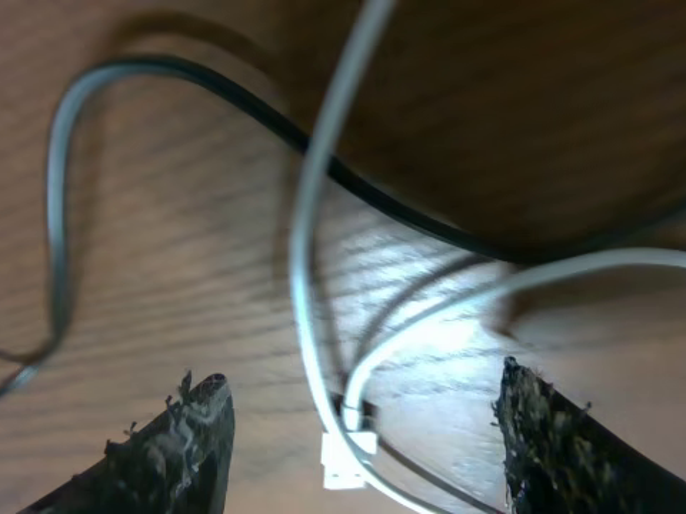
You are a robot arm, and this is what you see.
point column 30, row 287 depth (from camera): 5 inches
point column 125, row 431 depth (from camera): 6 inches
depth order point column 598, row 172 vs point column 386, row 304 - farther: point column 386, row 304
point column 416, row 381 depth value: 5 inches
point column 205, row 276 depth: 5 inches
